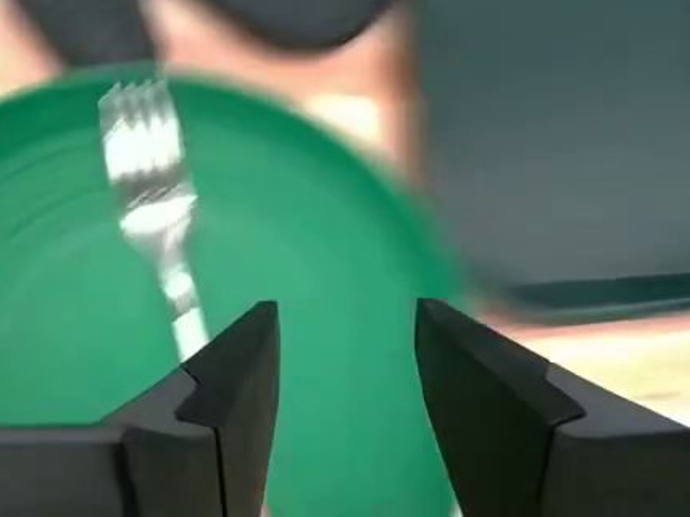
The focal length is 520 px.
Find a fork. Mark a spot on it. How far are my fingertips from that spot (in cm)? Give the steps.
Where the fingertips would meet: at (346, 324), depth ≈ 11.0 cm
Fork: at (141, 132), depth ≈ 23.4 cm
Forward = object depth - fingertip depth = 23.4 - 11.0 = 12.4 cm
Right of the fingertips ≈ -8.0 cm
Down from the fingertips ≈ -6.4 cm
Straight-line distance = sqrt(forward^2 + right^2 + down^2) = sqrt(12.4^2 + (-8.0)^2 + (-6.4)^2) = 16.1 cm
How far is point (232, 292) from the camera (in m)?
0.235
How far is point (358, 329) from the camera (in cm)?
24.6
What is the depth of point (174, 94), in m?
0.235
